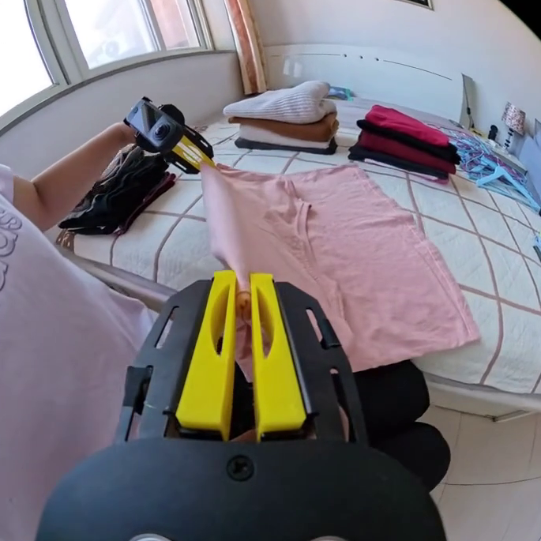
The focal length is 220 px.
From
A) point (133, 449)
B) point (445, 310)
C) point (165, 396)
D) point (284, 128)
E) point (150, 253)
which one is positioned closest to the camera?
point (133, 449)

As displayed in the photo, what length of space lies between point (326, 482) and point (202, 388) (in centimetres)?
4.6

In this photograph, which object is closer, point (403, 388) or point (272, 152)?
point (403, 388)

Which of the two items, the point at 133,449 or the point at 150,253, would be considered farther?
the point at 150,253

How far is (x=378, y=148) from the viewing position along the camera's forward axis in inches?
24.16

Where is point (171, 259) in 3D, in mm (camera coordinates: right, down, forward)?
(-221, -30, 470)

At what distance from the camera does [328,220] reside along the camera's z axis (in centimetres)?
46.1

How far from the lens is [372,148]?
0.62m

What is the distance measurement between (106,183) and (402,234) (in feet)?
2.35

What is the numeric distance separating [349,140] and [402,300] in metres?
0.73

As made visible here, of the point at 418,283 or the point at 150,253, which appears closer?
the point at 418,283

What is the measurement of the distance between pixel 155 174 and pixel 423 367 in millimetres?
832

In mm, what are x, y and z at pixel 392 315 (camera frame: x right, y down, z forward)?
(198, 66, 327)

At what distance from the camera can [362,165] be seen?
25.53 inches

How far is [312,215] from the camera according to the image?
0.47m

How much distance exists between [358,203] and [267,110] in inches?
17.67

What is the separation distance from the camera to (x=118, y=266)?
0.52m

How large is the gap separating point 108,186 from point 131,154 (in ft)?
0.46

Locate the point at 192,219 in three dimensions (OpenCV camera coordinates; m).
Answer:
(-0.188, -0.130, 0.519)

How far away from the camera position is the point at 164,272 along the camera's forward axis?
0.48m

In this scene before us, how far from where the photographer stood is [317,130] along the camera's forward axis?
0.65 m

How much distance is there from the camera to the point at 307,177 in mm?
579

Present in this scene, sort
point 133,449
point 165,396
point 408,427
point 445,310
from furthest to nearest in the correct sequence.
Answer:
point 445,310, point 408,427, point 165,396, point 133,449
